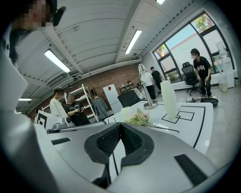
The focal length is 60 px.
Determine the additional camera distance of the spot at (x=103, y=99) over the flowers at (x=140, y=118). 2.28 m
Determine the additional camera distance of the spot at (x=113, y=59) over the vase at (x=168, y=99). 2.66 m
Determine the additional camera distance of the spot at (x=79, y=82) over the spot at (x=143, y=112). 2.16 m
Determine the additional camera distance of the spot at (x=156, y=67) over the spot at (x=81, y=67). 0.51 m
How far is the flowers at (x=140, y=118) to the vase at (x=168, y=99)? 0.18 m
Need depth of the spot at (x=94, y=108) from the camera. 2.49 m
